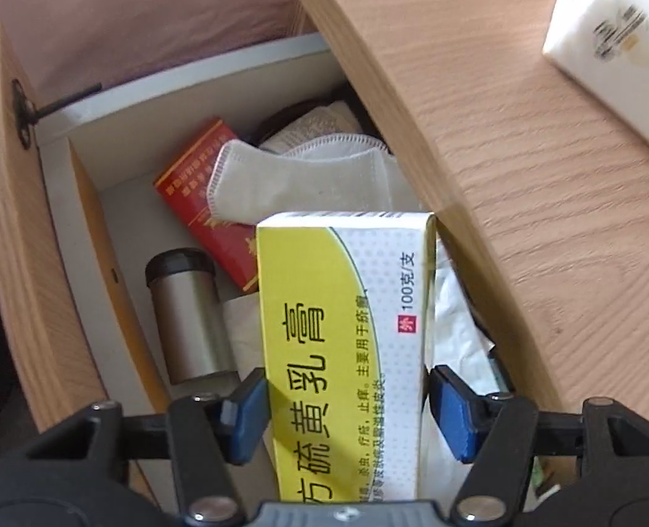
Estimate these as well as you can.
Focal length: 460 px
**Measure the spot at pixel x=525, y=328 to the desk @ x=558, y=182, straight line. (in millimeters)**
about 83 mm

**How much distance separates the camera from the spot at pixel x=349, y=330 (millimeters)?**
about 119 mm

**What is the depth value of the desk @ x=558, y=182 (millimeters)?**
about 216 mm

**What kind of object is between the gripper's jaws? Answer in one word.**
Box

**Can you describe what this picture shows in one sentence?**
A black gripper with blue pads holds a yellow and white box with Chinese writing over an open wooden drawer containing a metallic container with a black lid, a red packet, a white mask-like item and other things.

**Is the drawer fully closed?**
No, the drawer is open and its contents are visible.

